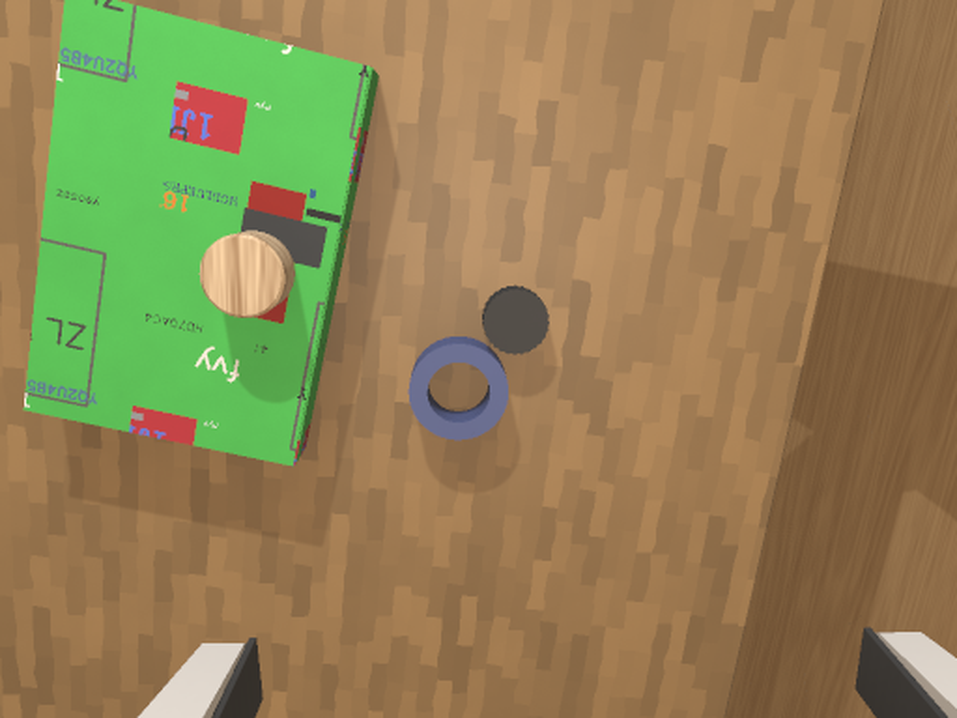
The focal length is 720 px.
For the fingers to line up with the cylinder, the hand should shift 0.109 metres left.
To be level with the book, the gripper must still advance 0.258 metres.
The distance from the camera to the cylinder is 0.313 metres.
